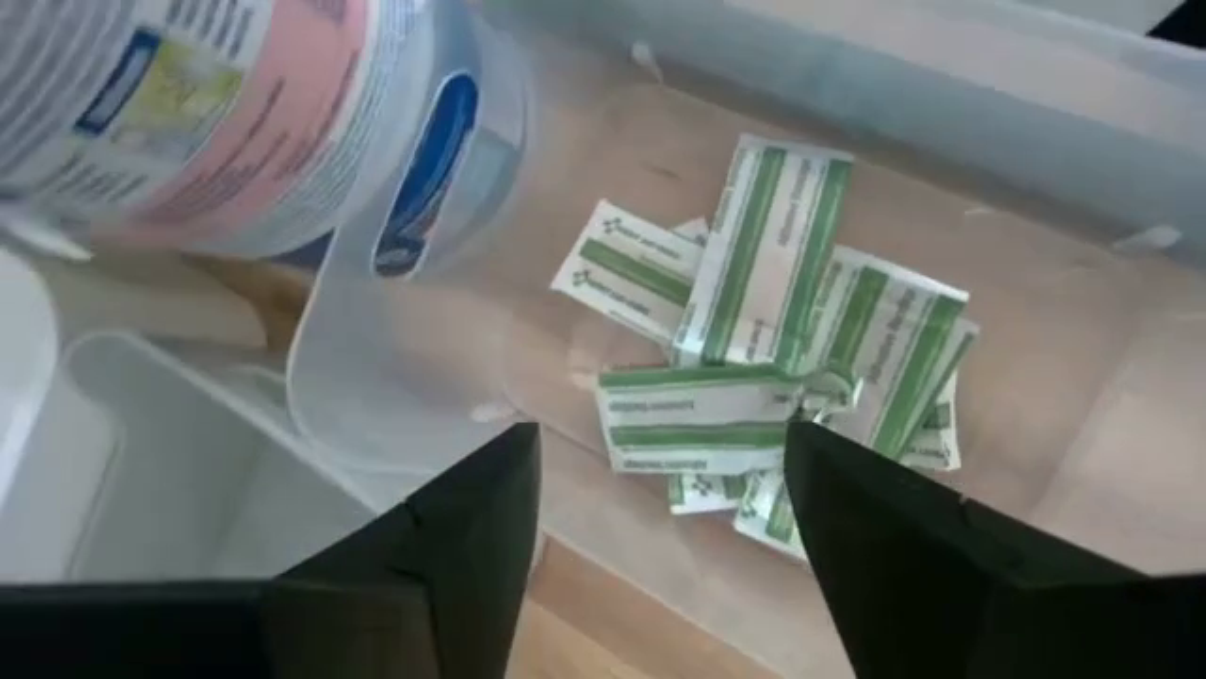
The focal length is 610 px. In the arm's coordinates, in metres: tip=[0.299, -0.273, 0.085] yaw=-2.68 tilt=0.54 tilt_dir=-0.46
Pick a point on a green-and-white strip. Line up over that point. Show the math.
Green-and-white strip: at (626, 274)
Going straight down, the gripper lands at: (741, 416)
Error right in the picture: about -0.036 m
Error up in the picture: about 0.045 m
Picture right, in the arm's axes = (cos(yaw), sin(yaw)) = (cos(-2.68), sin(-2.68)) = (-0.895, -0.445)
Picture up, in the arm's axes = (-sin(yaw), cos(yaw)) = (0.445, -0.895)
Move = error right * picture right + error up * picture up = -0.036 * (-0.895, -0.445) + 0.045 * (0.445, -0.895) = (0.052, -0.024) m
Goal = tip + move = (0.299, -0.273) + (0.052, -0.024) = (0.351, -0.297) m
Length of the move = sqrt(0.052^2 + (-0.024)^2) = 0.057 m
Lined up before the move (within 0.02 m)? 0.057 >= 0.02, so no
